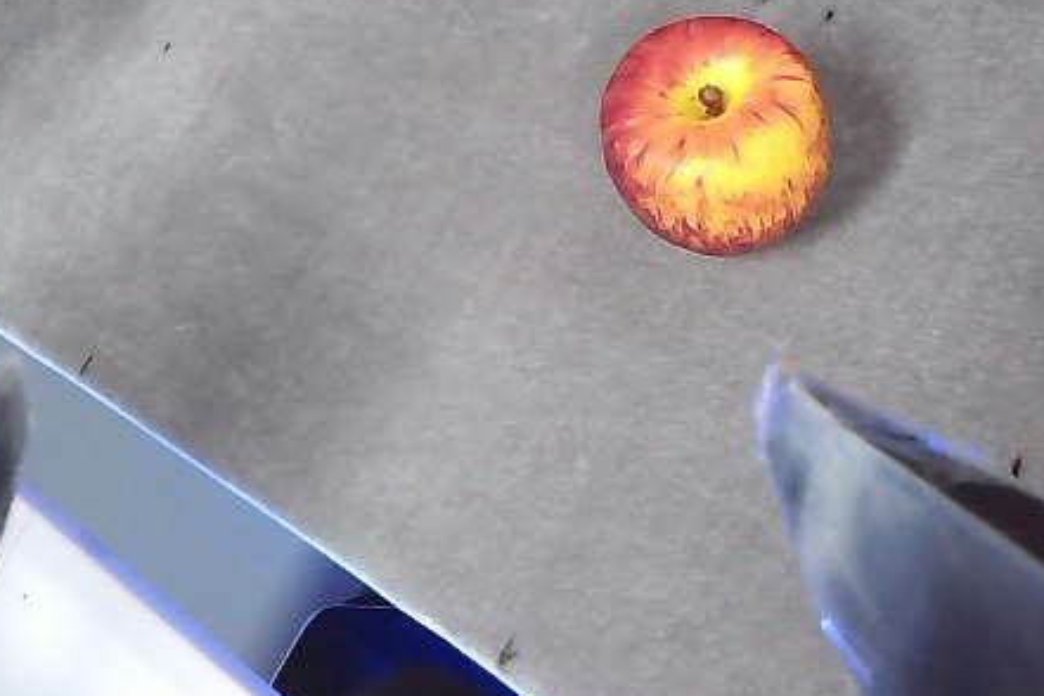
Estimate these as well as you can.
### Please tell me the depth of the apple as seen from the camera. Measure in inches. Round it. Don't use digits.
Thirteen inches.

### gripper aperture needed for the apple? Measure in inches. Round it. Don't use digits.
Three inches.

